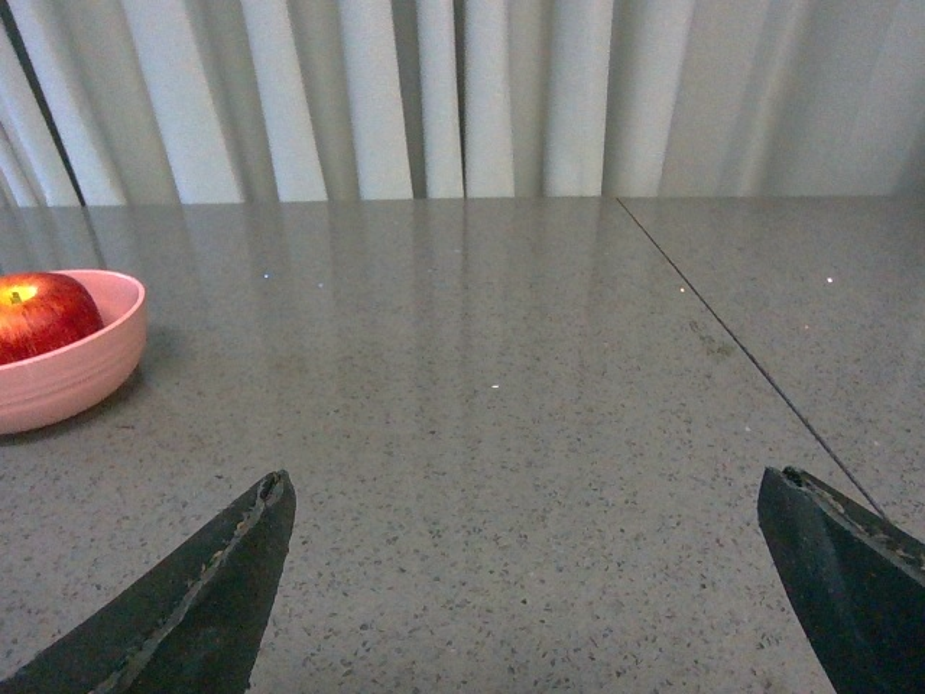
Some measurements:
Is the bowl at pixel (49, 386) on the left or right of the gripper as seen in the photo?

Left for the bowl at pixel (49, 386).

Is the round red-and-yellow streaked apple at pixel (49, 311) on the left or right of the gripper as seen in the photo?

Left for the round red-and-yellow streaked apple at pixel (49, 311).

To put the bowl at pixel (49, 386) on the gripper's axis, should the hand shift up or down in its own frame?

In gripper coordinates, the vertical direction toward the bowl at pixel (49, 386) is down.

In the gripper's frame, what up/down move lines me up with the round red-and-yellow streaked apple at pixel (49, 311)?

The up/down offset of the round red-and-yellow streaked apple at pixel (49, 311) from the tool axis, in the end effector's frame, is 0.07 m down.

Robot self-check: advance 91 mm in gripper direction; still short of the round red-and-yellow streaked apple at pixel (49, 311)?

yes

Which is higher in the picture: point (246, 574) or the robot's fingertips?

The robot's fingertips are higher in the picture.

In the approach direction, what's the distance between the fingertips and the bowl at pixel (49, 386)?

It's 0.17 m.

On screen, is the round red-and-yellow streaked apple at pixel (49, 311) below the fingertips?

No.

